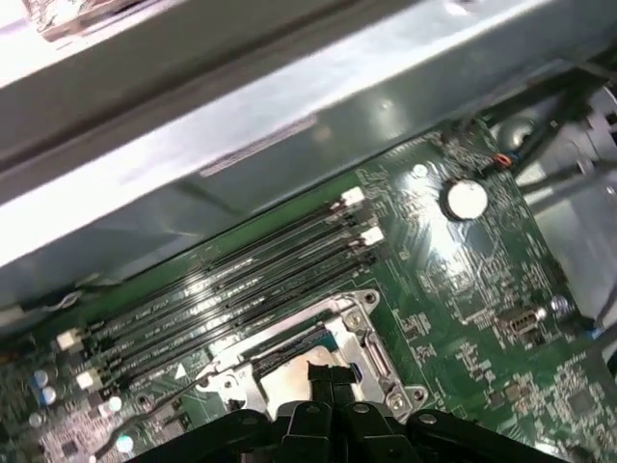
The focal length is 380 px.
Question: If columns are counted from the image's left edge, is the pale cpu's column number minus the round silver coin battery at (468,198)'s positive or negative?
Answer: negative

Question: Which way should I push the round silver coin battery at (468,198) to get it closer to the pale cpu: left or right, from the camera's view?
Answer: left

